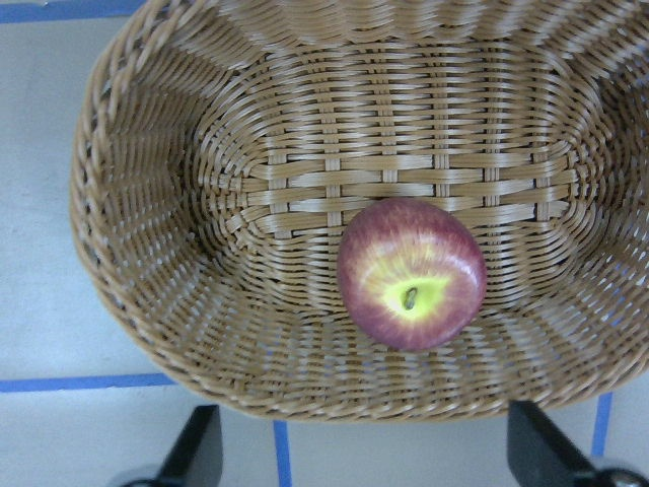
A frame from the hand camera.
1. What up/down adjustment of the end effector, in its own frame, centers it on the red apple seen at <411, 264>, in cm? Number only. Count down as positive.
-3.9
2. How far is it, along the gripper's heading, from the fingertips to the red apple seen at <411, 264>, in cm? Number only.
7.9
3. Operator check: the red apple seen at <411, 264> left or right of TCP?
right
